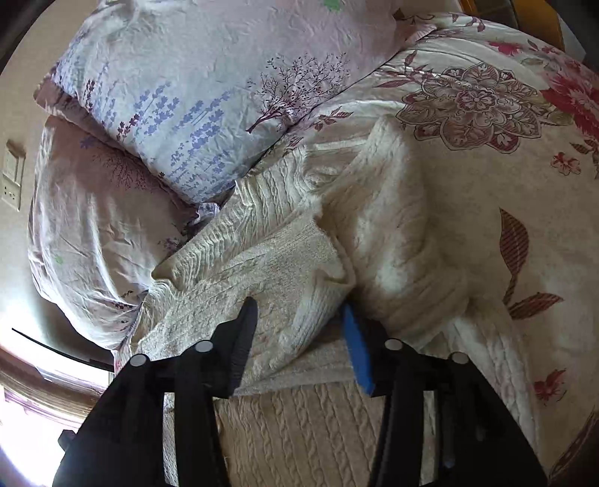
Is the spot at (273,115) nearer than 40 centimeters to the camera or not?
yes

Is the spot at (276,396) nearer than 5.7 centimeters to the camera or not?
no

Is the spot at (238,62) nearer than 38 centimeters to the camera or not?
yes

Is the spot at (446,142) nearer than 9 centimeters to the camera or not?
no

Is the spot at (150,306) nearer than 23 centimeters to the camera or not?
no

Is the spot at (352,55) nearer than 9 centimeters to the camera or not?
no

